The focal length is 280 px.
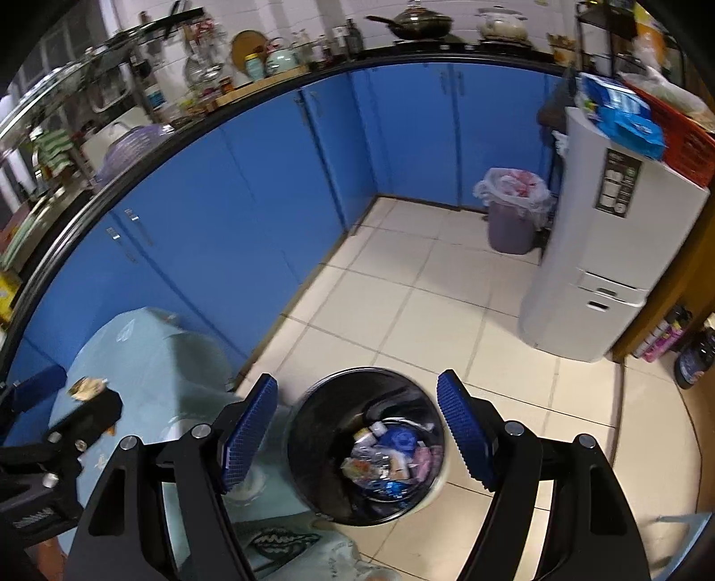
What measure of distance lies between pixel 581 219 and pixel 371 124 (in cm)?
105.0

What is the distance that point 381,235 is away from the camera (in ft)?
4.196

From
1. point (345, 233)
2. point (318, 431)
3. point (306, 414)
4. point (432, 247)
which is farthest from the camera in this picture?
point (345, 233)

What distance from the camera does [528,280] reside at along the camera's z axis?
94.6cm

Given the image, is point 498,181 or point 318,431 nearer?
point 318,431

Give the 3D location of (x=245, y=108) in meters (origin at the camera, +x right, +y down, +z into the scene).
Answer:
(-0.332, -0.578, 0.615)

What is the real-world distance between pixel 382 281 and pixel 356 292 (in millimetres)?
114

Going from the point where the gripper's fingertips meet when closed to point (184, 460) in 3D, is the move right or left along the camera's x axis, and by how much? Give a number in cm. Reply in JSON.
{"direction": "left", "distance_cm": 5.1}

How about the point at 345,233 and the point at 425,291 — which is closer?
the point at 425,291

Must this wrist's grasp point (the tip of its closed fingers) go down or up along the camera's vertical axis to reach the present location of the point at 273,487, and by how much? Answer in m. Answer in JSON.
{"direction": "down", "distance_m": 0.226}

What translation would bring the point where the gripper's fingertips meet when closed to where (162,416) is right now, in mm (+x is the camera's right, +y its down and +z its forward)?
(-221, 91, 104)

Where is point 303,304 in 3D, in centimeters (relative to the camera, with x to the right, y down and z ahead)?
(-21.9, 0.4, 111.5)

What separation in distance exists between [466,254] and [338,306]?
1.922 feet

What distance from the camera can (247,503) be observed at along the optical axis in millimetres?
261

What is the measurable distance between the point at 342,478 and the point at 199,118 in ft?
3.330

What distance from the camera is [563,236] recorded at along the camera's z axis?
1.641ft

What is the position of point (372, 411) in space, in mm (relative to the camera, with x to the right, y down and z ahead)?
(33, 229, 551)

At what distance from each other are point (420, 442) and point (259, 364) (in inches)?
27.63

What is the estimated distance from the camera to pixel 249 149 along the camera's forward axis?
2.270 ft

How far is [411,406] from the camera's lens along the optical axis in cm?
46.6

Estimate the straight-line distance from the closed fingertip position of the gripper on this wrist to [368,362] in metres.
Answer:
0.782

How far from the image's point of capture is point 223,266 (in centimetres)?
75.9

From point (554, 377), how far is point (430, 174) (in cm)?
103.8

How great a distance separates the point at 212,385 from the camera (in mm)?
355

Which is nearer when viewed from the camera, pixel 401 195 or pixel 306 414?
pixel 306 414

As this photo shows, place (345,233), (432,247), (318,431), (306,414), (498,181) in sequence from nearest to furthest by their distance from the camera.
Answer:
1. (306,414)
2. (318,431)
3. (498,181)
4. (432,247)
5. (345,233)

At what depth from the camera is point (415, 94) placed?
0.880 metres
